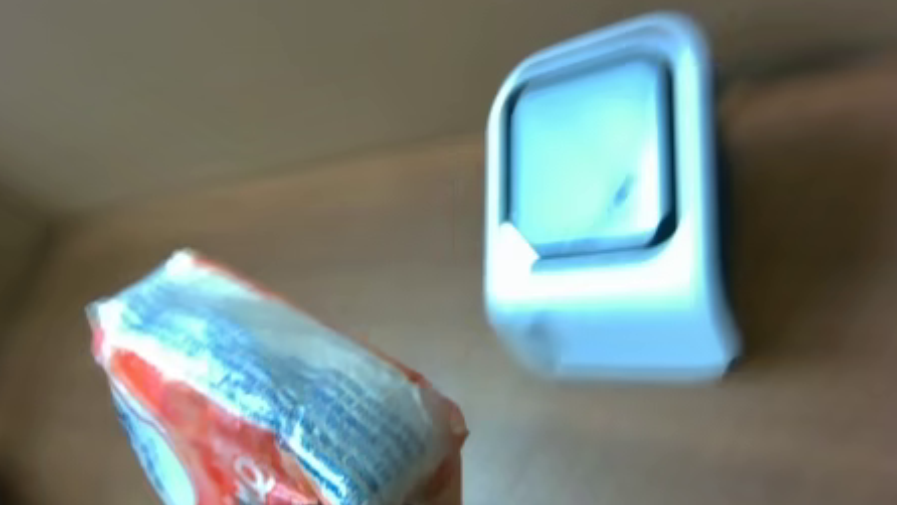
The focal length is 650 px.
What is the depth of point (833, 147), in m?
0.27
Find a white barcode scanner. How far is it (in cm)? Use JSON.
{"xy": [606, 308], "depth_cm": 24.5}
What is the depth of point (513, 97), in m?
0.28
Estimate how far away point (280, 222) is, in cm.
52.2
